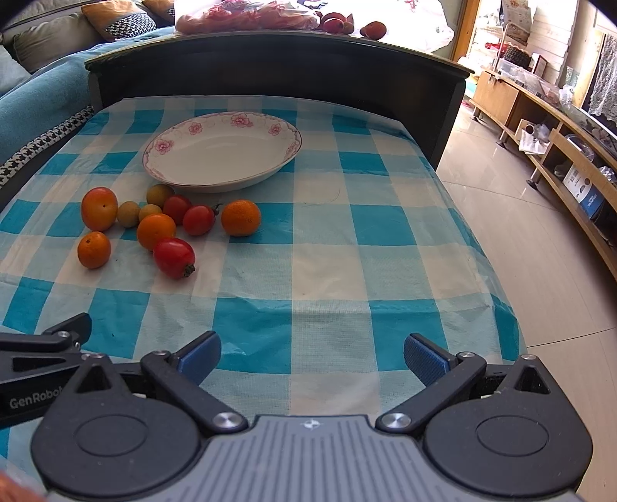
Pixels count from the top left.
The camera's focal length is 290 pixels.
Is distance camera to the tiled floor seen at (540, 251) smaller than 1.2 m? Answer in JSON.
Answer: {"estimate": true}
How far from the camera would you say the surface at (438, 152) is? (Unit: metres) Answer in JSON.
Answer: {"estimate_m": 0.46}
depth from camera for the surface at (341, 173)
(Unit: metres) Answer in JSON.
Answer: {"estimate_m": 0.32}
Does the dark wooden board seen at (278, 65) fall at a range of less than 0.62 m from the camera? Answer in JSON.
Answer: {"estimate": true}
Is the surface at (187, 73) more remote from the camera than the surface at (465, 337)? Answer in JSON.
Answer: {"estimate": true}
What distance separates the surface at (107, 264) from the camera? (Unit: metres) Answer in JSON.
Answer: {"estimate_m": 0.21}
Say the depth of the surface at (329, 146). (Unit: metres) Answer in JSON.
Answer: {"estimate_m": 0.36}
